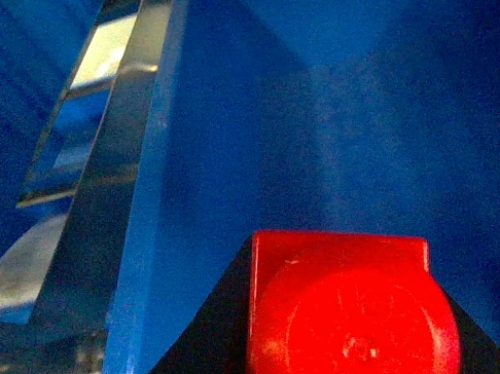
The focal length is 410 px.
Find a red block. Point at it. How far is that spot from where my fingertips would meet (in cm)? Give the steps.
Where the fingertips would meet: at (321, 248), depth ≈ 10.1 cm
Red block: at (348, 313), depth ≈ 6.3 cm
Ahead = object depth - fingertip depth = 6.3 - 10.1 = -3.8 cm
Right of the fingertips ≈ 0.1 cm
Down from the fingertips ≈ 0.2 cm
Total distance = √(ahead² + right² + down²) = √((-3.8)² + 0.1² + 0.2²) = 3.8 cm
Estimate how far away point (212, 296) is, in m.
0.072
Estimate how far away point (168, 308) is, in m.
0.210
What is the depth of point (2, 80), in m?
0.539
